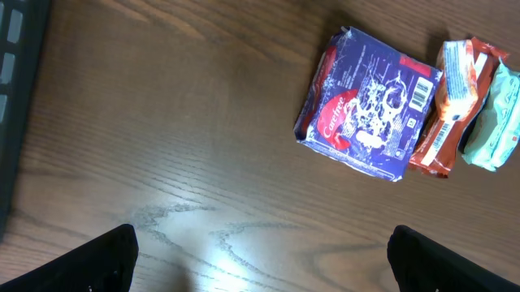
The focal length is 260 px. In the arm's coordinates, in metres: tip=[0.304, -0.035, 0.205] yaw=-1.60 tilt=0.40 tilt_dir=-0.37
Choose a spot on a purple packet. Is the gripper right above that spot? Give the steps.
Purple packet: at (360, 121)
Spot straight below the gripper: (235, 160)
Offset right in the image ≈ 0.119 m
Offset up in the image ≈ 0.046 m
Image right, in the arm's axes = (cos(yaw), sin(yaw)) = (cos(-1.60), sin(-1.60)) = (-0.029, -1.000)
Image up, in the arm's axes = (-sin(yaw), cos(yaw)) = (1.000, -0.029)
Move = offset right × image right + offset up × image up = 0.119 × (-0.029, -1.000) + 0.046 × (1.000, -0.029) = (0.043, -0.120) m
New position = tip + move = (0.304, -0.035) + (0.043, -0.120) = (0.347, -0.155) m
Length of the move = √(0.043² + (-0.120)²) = 0.127 m
Lined up (within 0.02 m)? 0.127 ≥ 0.02, so no
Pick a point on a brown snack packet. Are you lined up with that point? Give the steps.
Brown snack packet: at (434, 155)
Spot straight below the gripper: (235, 160)
Offset right in the image ≈ 0.230 m
Offset up in the image ≈ 0.009 m
Image right, in the arm's axes = (cos(yaw), sin(yaw)) = (cos(-1.60), sin(-1.60)) = (-0.029, -1.000)
Image up, in the arm's axes = (-sin(yaw), cos(yaw)) = (1.000, -0.029)
Move = offset right × image right + offset up × image up = 0.230 × (-0.029, -1.000) + 0.009 × (1.000, -0.029) = (0.002, -0.230) m
New position = tip + move = (0.304, -0.035) + (0.002, -0.230) = (0.306, -0.265) m
Length of the move = √(0.002² + (-0.230)²) = 0.230 m
Lined up (within 0.02 m)? 0.230 ≥ 0.02, so no
